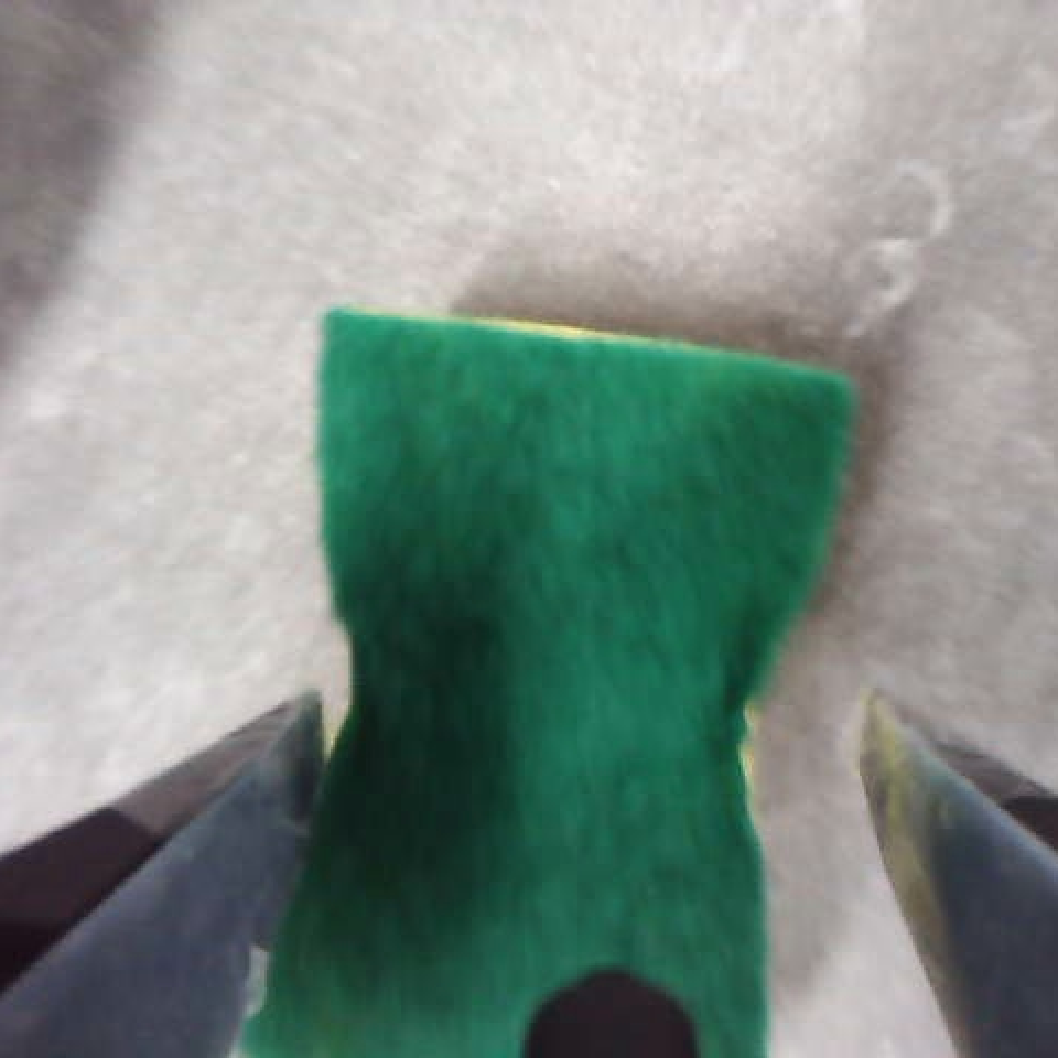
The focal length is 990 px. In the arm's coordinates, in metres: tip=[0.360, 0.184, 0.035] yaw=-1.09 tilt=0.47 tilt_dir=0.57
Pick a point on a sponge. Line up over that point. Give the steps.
Sponge: pixel (567, 640)
Spot straight below the gripper: (594, 717)
Error right in the picture ≈ -0.003 m
Error up in the picture ≈ 0.010 m
Picture right, in the arm's axes = (cos(yaw), sin(yaw)) = (cos(-1.09), sin(-1.09)) = (0.462, -0.887)
Picture up, in the arm's axes = (-sin(yaw), cos(yaw)) = (0.887, 0.462)
Move = error right × picture right + error up × picture up = -0.003 × (0.462, -0.887) + 0.010 × (0.887, 0.462) = (0.007, 0.007) m
Goal = tip + move = (0.360, 0.184) + (0.007, 0.007) = (0.367, 0.191) m
Length of the move = √(0.007² + 0.007²) = 0.010 m
Lined up before moving (within 0.02 m)? 0.010 < 0.02, so yes
